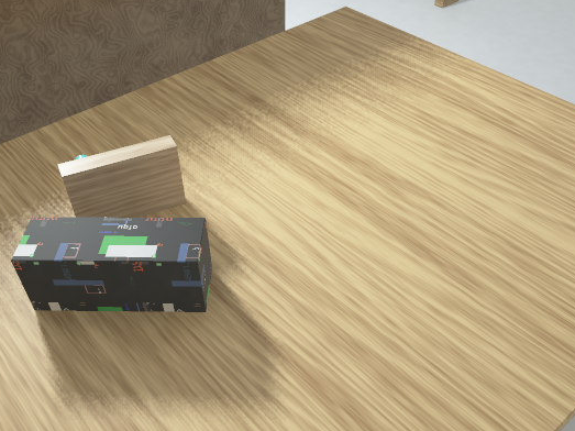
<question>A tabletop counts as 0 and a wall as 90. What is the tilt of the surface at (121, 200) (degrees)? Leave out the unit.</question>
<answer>90</answer>
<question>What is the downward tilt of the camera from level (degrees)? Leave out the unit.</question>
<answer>41</answer>
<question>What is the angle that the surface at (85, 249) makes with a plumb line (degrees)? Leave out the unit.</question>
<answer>90</answer>
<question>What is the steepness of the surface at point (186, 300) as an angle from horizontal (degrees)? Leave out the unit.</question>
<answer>90</answer>
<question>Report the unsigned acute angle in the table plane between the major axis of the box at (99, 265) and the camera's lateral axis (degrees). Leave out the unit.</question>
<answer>1</answer>
